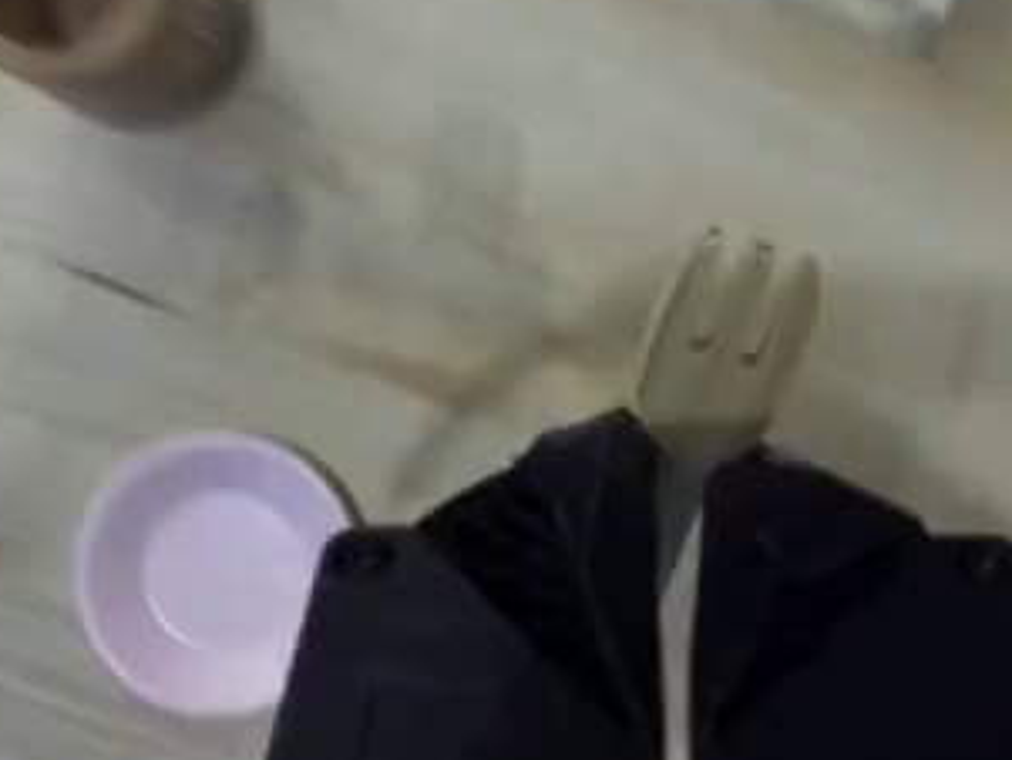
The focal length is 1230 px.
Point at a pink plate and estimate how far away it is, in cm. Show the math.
Location: (220, 512)
Endpoints: (146, 698), (250, 439)
Size in the image = sqrt((250 - 146)^2 + (698 - 439)^2) = 279 px
True size ≈ 7.9 cm
Distance from the camera = focal length * true size / size in the image = 1230 * 7.9 / 279 = 34.8 cm
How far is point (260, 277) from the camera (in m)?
0.360
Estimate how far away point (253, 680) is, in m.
0.351
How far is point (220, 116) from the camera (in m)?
0.358
